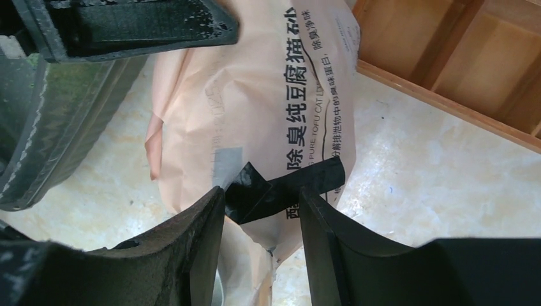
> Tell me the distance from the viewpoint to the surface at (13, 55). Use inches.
4.3 in
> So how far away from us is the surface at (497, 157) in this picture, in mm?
267 mm
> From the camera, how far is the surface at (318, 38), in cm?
14.3 cm
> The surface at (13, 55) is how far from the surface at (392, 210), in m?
0.322 m
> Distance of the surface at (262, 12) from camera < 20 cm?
yep
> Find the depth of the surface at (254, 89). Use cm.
14.1 cm
